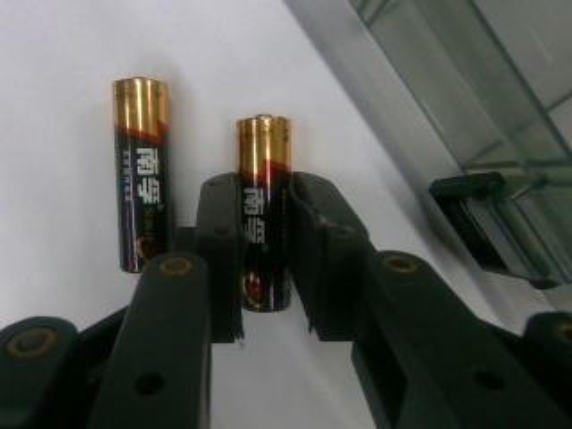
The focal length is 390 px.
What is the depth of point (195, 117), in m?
0.11
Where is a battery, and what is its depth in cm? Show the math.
Pixel: (263, 131)
Edge pixels: (263, 115), (263, 311)
Apparent size = 311 - 115 = 196 px
Real size ≈ 4.6 cm
Depth = focal length · real size / apparent size = 390 · 4.6 / 196 = 9.2 cm
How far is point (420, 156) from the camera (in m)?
0.11
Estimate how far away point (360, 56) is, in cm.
10.4
